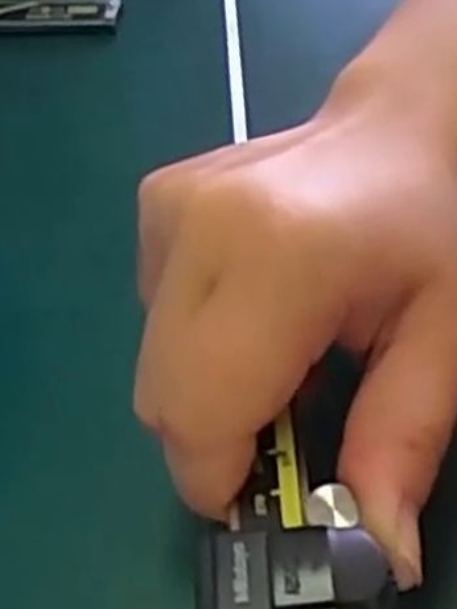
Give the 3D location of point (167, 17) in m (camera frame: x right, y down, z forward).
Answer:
(-0.024, -0.114, 0.410)

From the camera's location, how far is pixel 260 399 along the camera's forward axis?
208 millimetres

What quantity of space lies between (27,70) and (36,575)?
0.209m

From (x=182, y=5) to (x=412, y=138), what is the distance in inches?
7.66

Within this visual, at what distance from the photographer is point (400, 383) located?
0.220 m

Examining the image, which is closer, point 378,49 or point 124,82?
point 378,49

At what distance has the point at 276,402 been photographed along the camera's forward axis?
209mm

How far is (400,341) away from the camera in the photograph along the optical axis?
0.732 feet

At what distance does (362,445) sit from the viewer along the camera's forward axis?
21.5 centimetres

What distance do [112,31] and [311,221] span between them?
0.699ft

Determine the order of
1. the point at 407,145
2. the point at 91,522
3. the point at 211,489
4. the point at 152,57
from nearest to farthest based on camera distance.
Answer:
the point at 211,489, the point at 407,145, the point at 91,522, the point at 152,57

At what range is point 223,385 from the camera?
207 millimetres

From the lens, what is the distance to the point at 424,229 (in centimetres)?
22.7

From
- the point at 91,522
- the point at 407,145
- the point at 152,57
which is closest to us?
the point at 407,145

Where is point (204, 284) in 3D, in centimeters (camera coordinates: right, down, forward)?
(-0.5, -0.4, 21.3)

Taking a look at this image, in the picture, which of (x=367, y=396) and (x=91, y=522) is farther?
(x=91, y=522)

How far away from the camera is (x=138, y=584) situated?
260 millimetres

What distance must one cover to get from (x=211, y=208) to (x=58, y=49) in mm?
205

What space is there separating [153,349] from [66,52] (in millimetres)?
209

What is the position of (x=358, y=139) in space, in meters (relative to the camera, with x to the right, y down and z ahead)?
(0.031, -0.039, 0.249)

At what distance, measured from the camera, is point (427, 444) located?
212 millimetres

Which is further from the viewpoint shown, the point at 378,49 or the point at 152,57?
the point at 152,57
